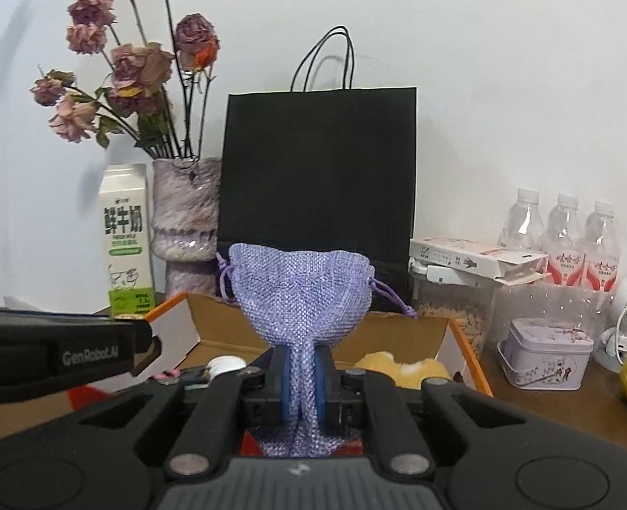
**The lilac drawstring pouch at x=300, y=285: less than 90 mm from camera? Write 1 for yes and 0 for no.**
0

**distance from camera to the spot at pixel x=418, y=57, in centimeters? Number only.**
46.9

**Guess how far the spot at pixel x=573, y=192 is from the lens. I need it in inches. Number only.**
17.1

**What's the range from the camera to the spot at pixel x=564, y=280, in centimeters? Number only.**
41.2

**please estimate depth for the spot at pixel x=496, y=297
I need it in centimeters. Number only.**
42.9

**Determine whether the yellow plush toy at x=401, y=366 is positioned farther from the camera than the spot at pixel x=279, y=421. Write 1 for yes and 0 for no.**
1

